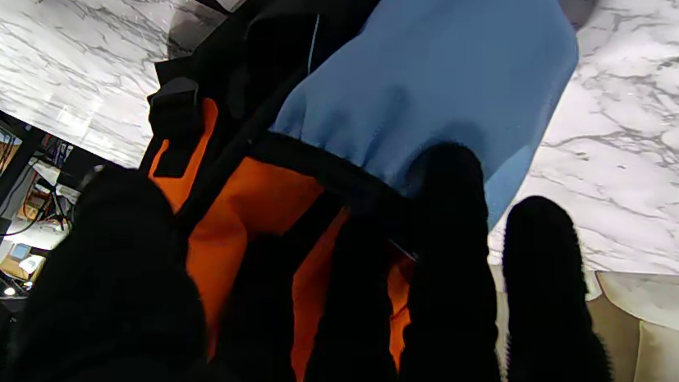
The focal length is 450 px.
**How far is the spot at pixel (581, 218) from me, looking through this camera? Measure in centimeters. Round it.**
Its depth is about 37 cm.

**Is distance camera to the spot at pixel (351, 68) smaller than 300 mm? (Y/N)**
Y

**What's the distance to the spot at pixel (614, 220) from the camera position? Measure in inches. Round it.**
Approximately 14 in.

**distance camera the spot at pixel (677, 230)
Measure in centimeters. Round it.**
33 cm.

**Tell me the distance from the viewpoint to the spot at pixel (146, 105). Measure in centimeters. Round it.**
I'd estimate 50 cm.

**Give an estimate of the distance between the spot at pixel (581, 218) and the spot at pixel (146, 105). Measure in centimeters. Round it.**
I get 46 cm.

